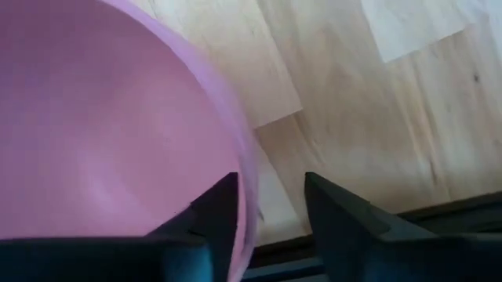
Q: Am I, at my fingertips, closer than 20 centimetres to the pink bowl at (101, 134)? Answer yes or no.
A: Yes
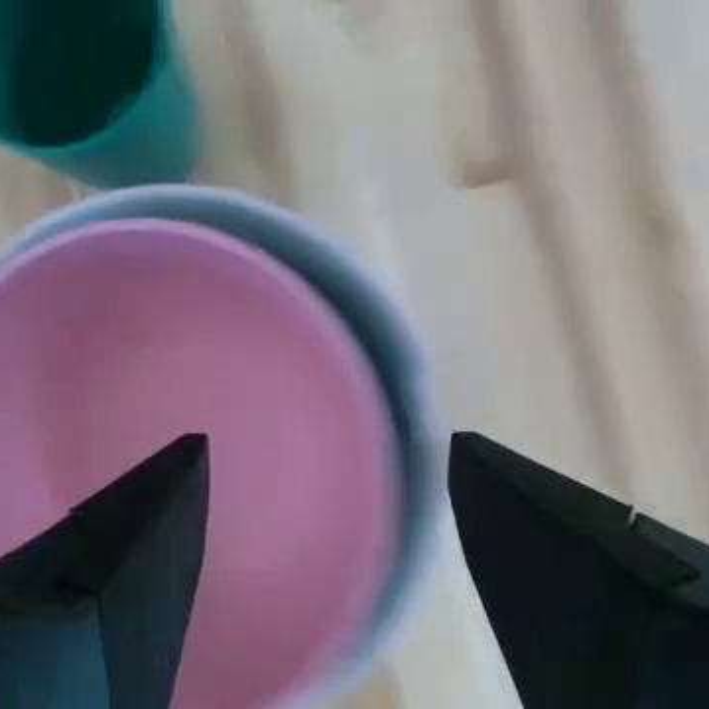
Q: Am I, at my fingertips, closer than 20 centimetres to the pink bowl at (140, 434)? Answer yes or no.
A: Yes
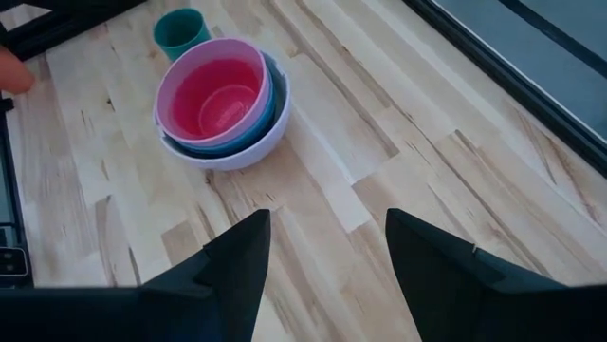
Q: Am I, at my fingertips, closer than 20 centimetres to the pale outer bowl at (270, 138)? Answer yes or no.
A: No
